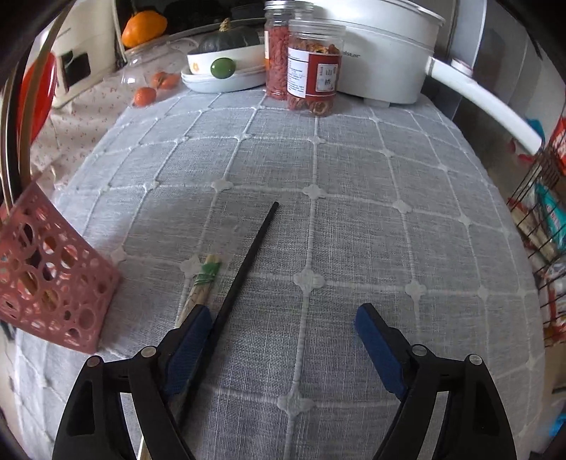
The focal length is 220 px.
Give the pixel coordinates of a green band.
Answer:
(202, 280)

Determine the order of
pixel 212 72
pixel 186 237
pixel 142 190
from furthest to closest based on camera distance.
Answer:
pixel 212 72, pixel 142 190, pixel 186 237

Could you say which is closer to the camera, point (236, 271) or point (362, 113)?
point (236, 271)

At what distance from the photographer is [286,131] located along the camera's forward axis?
0.653 ft

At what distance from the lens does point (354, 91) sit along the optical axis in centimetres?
22.6

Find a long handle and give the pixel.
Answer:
[486, 99]

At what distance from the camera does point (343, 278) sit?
4.98 inches

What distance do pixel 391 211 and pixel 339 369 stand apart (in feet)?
0.39

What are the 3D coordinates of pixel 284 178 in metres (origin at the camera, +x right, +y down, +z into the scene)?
(0.000, -0.055, 0.165)

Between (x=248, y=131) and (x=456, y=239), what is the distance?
0.720ft

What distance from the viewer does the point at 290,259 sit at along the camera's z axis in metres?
0.13

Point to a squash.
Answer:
[229,40]

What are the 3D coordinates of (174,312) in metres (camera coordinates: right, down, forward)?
(-0.066, 0.038, 0.115)

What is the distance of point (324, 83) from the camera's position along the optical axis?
17.8 cm

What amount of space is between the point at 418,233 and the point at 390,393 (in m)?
0.11

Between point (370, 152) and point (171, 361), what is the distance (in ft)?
0.72

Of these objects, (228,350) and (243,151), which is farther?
(243,151)

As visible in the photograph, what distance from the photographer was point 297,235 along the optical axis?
14.1 cm

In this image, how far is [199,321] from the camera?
9.7 centimetres

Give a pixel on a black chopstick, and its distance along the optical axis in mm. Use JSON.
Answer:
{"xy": [244, 268], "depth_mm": 129}

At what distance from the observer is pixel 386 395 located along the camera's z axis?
9.1 centimetres
